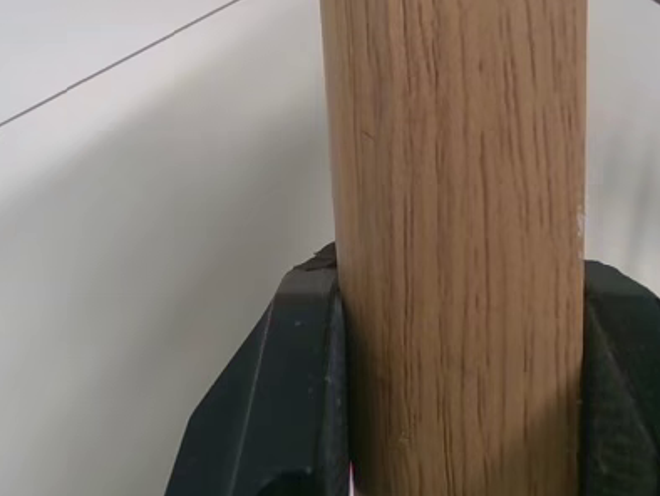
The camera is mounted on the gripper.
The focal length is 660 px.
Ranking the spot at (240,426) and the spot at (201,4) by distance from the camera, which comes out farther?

The spot at (201,4) is the farther one.

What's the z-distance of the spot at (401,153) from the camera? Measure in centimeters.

Estimated at 7.1 cm.

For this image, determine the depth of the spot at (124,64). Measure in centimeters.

Estimated at 29.6 cm.

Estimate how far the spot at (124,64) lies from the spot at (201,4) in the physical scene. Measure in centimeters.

Estimated: 6.5 cm.

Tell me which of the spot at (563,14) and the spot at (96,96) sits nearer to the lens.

The closer one is the spot at (563,14).

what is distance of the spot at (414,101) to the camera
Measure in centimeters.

Approximately 6.9 cm.

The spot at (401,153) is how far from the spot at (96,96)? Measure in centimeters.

Estimated: 23.9 cm.

